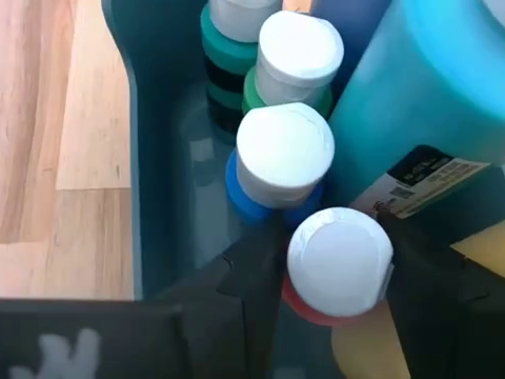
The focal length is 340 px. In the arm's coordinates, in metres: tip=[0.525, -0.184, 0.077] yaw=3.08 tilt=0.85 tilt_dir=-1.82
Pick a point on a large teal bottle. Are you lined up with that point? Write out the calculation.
Large teal bottle: pixel (464, 95)
Where the gripper would land, going straight down: (336, 249)
Error right in the image ≈ 0.009 m
Error up in the image ≈ 0.014 m
Image right, in the arm's axes = (cos(yaw), sin(yaw)) = (cos(3.08), sin(3.08)) = (-0.998, 0.062)
Image up, in the arm's axes = (-sin(yaw), cos(yaw)) = (-0.062, -0.998)
Move = error right × image right + error up × image up = 0.009 × (-0.998, 0.062) + 0.014 × (-0.062, -0.998) = (-0.010, -0.013) m
New position = tip + move = (0.525, -0.184) + (-0.010, -0.013) = (0.515, -0.197) m
Length of the move = √((-0.010)² + (-0.013)²) = 0.016 m
Lined up (within 0.02 m)? 0.016 < 0.02, so yes
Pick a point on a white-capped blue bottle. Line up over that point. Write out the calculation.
White-capped blue bottle: pixel (283, 156)
Where the gripper would land, going straight down: (336, 249)
Error right in the image ≈ -0.021 m
Error up in the image ≈ 0.018 m
Image right, in the arm's axes = (cos(yaw), sin(yaw)) = (cos(3.08), sin(3.08)) = (-0.998, 0.062)
Image up, in the arm's axes = (-sin(yaw), cos(yaw)) = (-0.062, -0.998)
Move = error right × image right + error up × image up = -0.021 × (-0.998, 0.062) + 0.018 × (-0.062, -0.998) = (0.020, -0.019) m
New position = tip + move = (0.525, -0.184) + (0.020, -0.019) = (0.545, -0.203) m
Length of the move = √(0.020² + (-0.019)²) = 0.028 m
Lined up already (within 0.02 m)? 0.028 ≥ 0.02, so no
